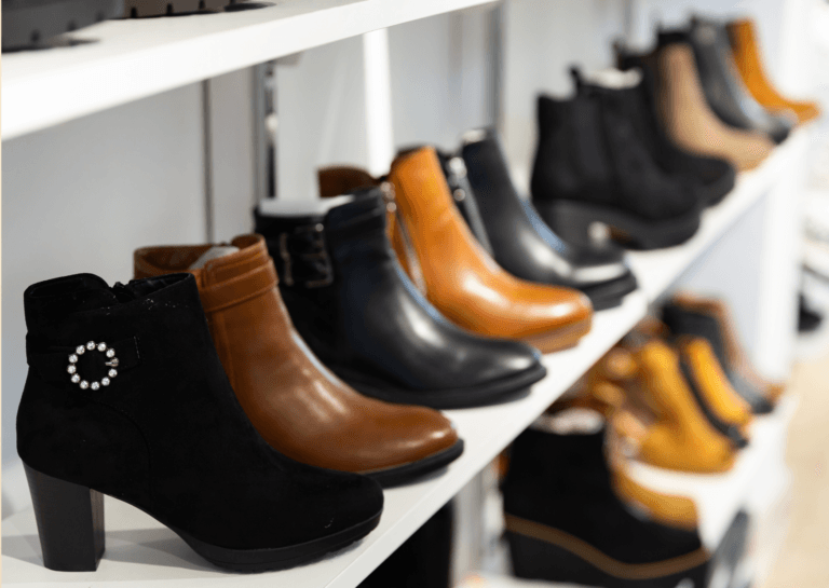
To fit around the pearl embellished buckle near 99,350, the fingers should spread 3 cm.
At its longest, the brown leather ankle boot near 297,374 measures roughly 25 cm.
